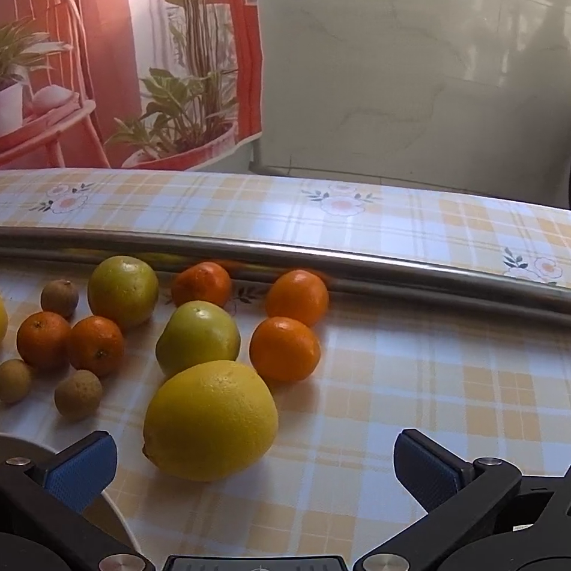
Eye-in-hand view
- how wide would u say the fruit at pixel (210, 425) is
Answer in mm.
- 65 mm
